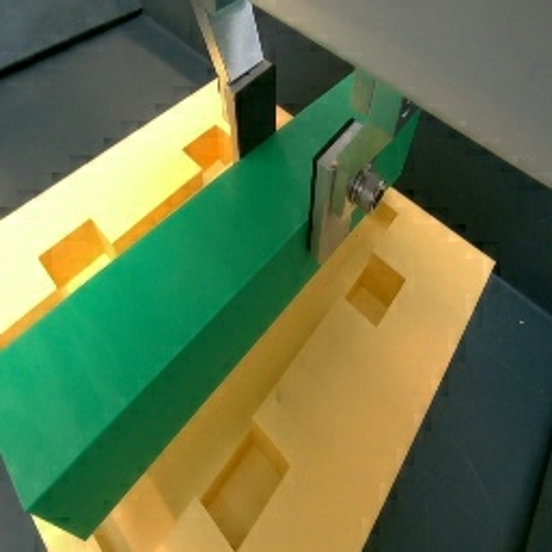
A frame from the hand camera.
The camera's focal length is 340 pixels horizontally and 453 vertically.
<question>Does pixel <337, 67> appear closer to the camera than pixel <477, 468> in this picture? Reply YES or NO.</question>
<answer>NO</answer>
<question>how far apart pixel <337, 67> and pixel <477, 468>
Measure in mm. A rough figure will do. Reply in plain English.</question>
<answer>Straight line: 248 mm.</answer>
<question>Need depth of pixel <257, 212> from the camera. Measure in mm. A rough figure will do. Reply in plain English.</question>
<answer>The camera is 125 mm from pixel <257, 212>.</answer>
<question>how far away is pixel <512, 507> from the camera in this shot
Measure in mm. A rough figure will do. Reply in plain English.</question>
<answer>The depth is 187 mm.</answer>
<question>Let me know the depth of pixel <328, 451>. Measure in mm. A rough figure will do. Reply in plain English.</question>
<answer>Roughly 145 mm.</answer>
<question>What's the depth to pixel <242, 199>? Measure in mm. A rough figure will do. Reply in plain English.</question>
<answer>Estimated at 128 mm.</answer>
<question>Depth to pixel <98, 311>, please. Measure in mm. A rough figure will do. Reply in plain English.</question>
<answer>Depth: 101 mm.</answer>
